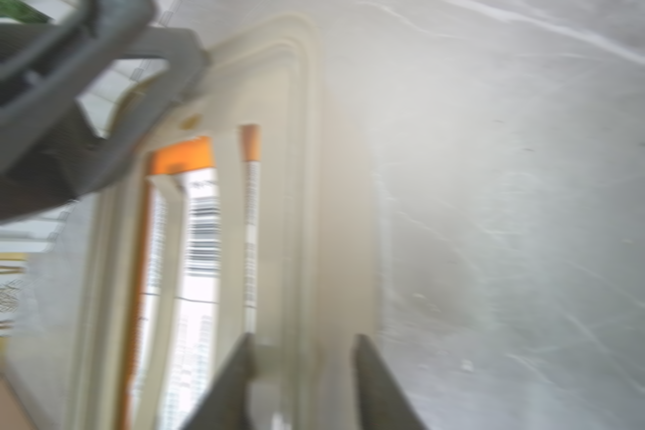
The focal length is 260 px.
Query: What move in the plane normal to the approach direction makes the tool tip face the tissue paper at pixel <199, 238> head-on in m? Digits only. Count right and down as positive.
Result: [-0.047, -0.019]
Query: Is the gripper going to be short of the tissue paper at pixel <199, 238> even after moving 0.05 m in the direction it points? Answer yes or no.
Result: No.
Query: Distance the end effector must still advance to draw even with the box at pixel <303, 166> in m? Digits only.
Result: 0.023
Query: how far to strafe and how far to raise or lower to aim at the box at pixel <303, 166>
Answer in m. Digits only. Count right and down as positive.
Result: [+0.000, -0.056]
